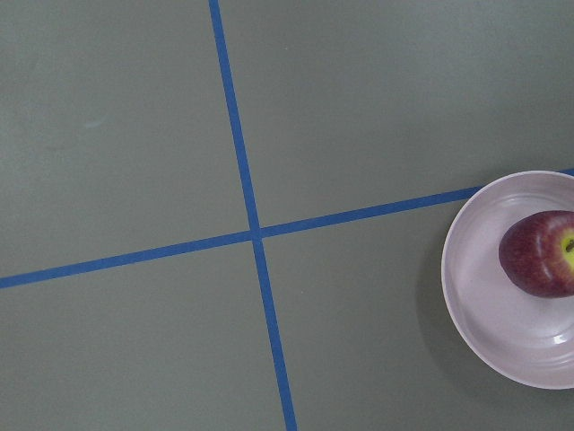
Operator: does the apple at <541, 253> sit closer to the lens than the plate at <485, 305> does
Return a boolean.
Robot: True
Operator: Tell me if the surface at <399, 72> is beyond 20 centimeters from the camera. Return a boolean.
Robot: True
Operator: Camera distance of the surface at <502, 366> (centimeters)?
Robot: 37.7 centimeters.
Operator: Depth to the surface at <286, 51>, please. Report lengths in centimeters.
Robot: 43.7 centimeters.
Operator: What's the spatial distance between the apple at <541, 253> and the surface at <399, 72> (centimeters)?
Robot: 22.4 centimeters.
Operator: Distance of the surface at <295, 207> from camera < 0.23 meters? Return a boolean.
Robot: False
